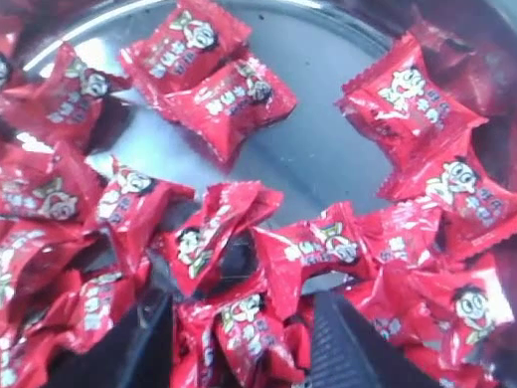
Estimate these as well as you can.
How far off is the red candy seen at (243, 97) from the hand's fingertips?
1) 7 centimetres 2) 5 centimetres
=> 1
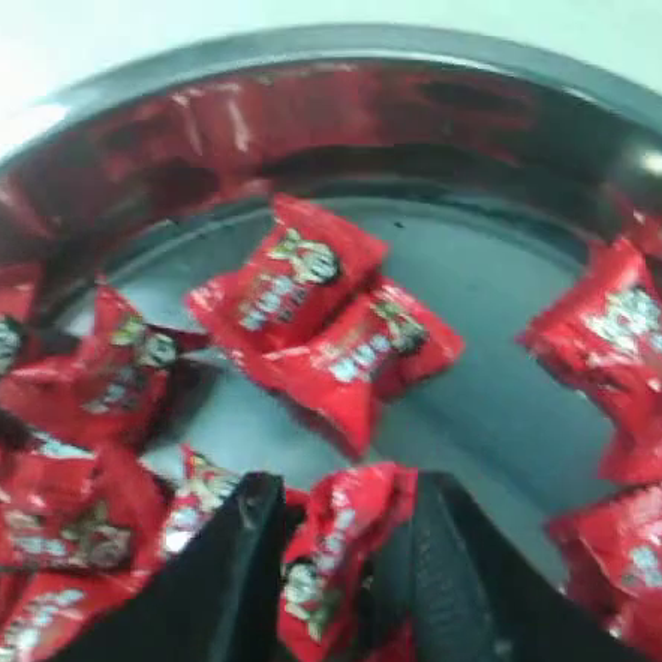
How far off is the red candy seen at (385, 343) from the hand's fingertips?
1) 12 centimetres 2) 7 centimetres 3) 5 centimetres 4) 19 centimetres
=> 3
